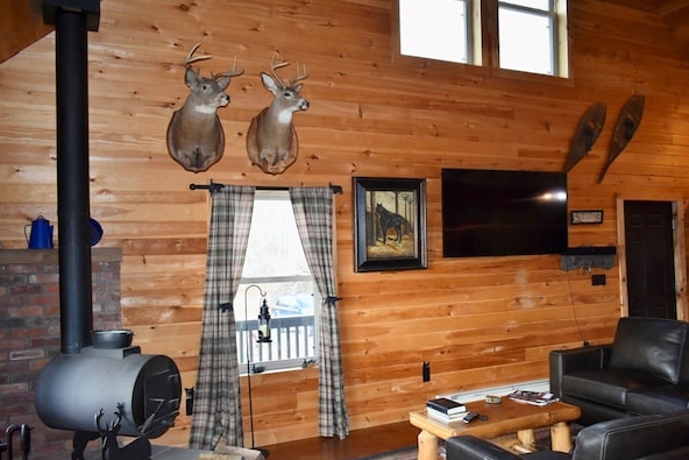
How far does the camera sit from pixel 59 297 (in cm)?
309

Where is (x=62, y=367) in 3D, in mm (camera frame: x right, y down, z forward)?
(-1475, 718, 2847)

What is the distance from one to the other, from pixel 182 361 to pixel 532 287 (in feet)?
11.4

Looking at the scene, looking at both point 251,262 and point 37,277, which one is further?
point 251,262

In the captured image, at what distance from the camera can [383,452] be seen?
4.11 meters

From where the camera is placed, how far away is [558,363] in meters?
4.51

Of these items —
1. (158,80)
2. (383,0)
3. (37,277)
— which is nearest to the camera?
(37,277)

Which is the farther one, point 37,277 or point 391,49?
point 391,49

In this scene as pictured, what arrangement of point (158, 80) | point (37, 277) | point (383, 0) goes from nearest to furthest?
1. point (37, 277)
2. point (158, 80)
3. point (383, 0)

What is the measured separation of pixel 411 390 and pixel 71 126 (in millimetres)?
3493

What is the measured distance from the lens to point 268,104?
4480mm

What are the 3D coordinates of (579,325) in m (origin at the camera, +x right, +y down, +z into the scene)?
(2.50, 1.02, 5.74)

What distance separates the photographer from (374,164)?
15.9 feet

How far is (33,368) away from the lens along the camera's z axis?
3371 mm

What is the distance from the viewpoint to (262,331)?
4.21 metres

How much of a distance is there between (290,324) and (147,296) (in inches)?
47.1

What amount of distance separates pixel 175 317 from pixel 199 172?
113cm

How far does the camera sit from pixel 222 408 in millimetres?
4133

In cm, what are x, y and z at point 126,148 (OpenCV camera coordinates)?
(-163, -61, 406)

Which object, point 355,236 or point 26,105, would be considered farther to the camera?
point 355,236

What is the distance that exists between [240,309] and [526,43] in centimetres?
400

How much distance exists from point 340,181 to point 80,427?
2.74 m

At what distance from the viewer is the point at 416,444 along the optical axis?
4275mm
